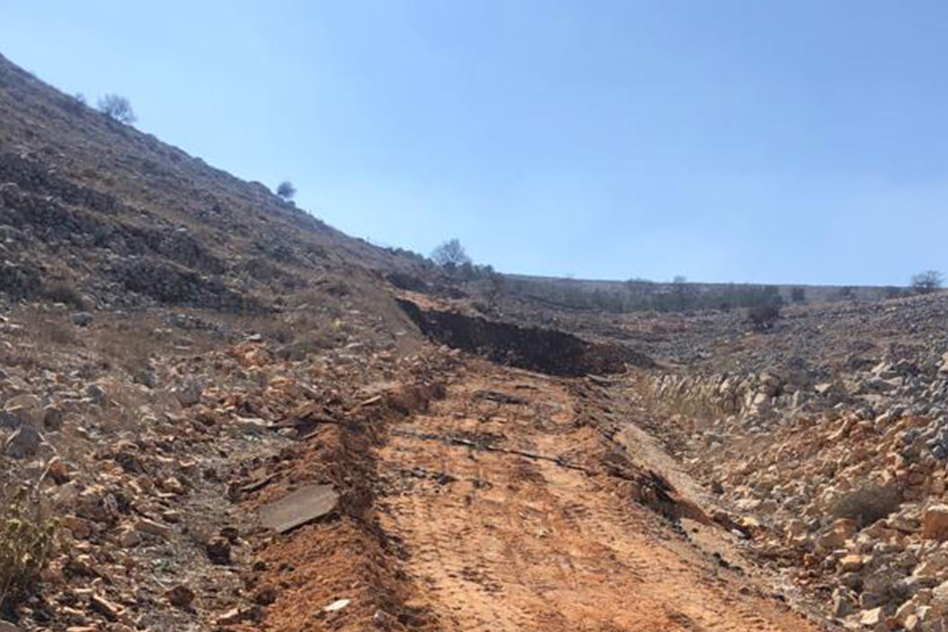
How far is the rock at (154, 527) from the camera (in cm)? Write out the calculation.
Endpoints: (134, 522), (170, 533)
True span ≈ 29.7 cm
Apparent span = √((170 - 134)² + (533 - 522)²) = 38 px
Focal length ≈ 950 px
Depth = focal length · true span / apparent span = 950 · 29.7 / 38 = 742.5 cm
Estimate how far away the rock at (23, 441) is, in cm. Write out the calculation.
Endpoints: (5, 441), (42, 441)
True span ≈ 29.2 cm
Apparent span = 42 - 5 = 37 px
Depth = focal length · true span / apparent span = 950 · 29.2 / 37 = 749.7 cm
